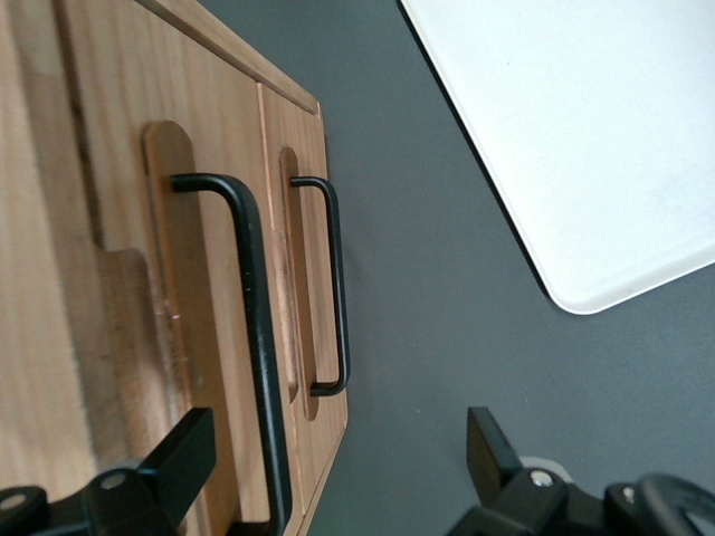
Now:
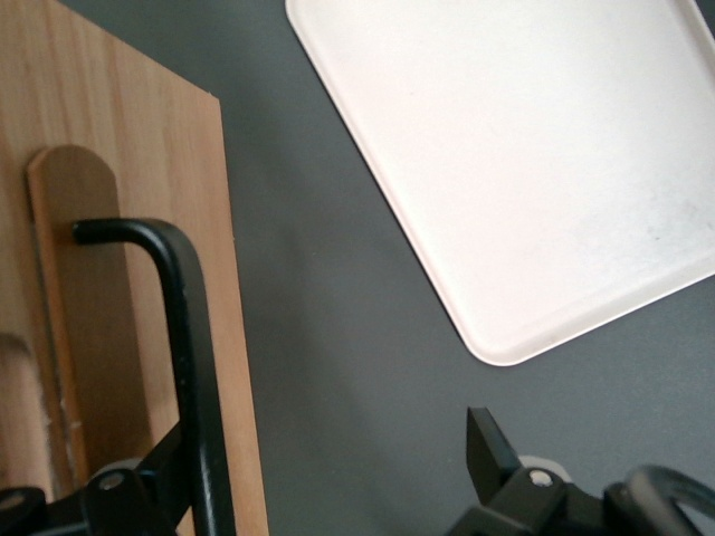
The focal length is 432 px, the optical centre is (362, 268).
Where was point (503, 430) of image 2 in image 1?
[577, 373]
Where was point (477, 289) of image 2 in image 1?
[561, 245]
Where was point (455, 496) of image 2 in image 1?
[529, 432]
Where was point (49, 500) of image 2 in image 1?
on the gripper
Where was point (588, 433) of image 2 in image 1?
[655, 377]
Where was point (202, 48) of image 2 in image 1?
[311, 19]
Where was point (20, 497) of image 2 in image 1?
on the gripper
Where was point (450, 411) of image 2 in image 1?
[529, 356]
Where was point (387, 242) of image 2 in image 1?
[478, 202]
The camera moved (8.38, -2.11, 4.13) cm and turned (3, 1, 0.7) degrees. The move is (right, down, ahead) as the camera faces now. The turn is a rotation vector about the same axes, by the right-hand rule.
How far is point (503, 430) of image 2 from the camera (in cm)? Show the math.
Same point in image 1: (577, 373)
Lens distortion: small
Corrected for the turn = (577, 373) rotated by (-3, -1, -0.7) degrees = (572, 394)
Disparity in x = 572 - 503 = 69 px
Pixels from centre = 572 - 362 = 210 px
Depth = (focal length * move right - pixels from centre * move ahead) / disparity = (432 * 8.38 - 210 * 4.13) / 69 = (3620.16 - 867.3) / 69 = 2752.86 / 69 = 39.9 cm
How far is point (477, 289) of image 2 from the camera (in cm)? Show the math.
Same point in image 1: (561, 245)
Lens distortion: small
Corrected for the turn = (561, 245) rotated by (-3, -1, -0.7) degrees = (551, 265)
Disparity in x = 551 - 477 = 74 px
Pixels from centre = 551 - 362 = 189 px
Depth = (focal length * move right - pixels from centre * move ahead) / disparity = (432 * 8.38 - 189 * 4.13) / 74 = (3620.16 - 780.57) / 74 = 2839.59 / 74 = 38.4 cm
